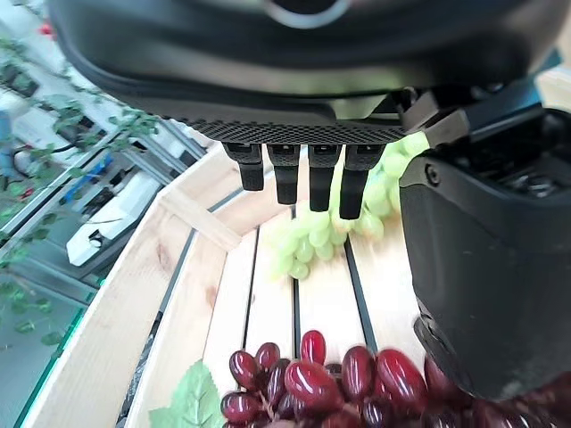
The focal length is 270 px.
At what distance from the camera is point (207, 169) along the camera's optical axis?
36.5 cm

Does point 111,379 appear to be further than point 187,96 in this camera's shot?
Yes

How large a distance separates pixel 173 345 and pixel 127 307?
2.46 inches

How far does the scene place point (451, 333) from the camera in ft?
0.261

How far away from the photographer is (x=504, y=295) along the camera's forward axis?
0.187 ft

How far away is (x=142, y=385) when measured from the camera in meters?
0.248

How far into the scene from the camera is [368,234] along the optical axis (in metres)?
0.250

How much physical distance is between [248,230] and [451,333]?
0.379 meters

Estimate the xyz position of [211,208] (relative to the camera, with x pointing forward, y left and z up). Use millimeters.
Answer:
(403, 132, 22)

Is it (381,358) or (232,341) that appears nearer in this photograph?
(381,358)

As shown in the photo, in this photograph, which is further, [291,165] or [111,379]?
[111,379]

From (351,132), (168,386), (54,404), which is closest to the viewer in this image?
(351,132)

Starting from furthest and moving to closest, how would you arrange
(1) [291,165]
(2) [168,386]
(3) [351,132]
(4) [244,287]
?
(4) [244,287] → (2) [168,386] → (1) [291,165] → (3) [351,132]

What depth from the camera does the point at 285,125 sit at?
74 mm

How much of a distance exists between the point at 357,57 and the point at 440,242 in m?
0.049

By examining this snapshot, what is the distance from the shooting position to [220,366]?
28.4 cm

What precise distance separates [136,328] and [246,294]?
11.9 cm

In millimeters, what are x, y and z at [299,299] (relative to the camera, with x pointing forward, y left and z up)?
(282, 1, -80)

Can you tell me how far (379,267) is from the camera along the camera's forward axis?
240mm

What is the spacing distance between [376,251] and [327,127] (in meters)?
0.194

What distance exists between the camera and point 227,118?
68mm

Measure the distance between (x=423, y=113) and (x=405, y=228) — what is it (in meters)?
0.038

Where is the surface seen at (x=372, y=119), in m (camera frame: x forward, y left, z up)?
(0.072, -0.019, 0.027)
